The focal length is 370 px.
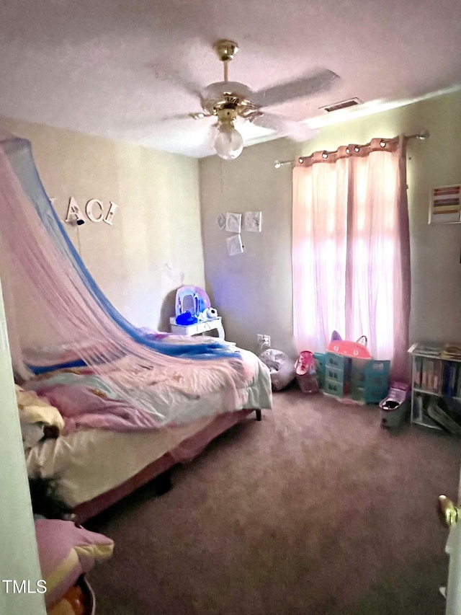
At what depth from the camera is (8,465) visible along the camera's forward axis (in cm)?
62

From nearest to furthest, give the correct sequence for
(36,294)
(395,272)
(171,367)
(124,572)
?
(124,572) → (36,294) → (171,367) → (395,272)

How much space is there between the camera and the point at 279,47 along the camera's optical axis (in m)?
2.06

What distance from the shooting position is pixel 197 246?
4578 mm

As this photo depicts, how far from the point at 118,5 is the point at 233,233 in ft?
9.03

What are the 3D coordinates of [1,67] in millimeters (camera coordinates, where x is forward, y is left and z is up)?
(2119, 1313, 1373)

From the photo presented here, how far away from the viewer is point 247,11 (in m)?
1.74

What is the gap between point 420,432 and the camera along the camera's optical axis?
289 centimetres

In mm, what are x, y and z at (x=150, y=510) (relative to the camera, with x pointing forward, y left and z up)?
(2156, 464, -1179)

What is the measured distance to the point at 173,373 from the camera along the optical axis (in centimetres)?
258

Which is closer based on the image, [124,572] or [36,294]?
[124,572]

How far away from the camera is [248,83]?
98.0 inches

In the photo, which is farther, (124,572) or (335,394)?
(335,394)

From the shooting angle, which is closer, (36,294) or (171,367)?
(36,294)

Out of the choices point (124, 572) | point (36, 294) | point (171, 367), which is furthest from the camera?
point (171, 367)

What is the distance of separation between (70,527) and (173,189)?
3.63m

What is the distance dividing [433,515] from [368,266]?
6.42 feet

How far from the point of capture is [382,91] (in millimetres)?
2723

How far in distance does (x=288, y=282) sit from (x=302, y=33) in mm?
2374

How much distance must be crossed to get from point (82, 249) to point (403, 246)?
2.84 m

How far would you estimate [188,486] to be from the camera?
2.35 metres

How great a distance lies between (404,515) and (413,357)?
54.2 inches

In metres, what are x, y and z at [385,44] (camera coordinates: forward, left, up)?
(2.05, -0.86, 1.46)
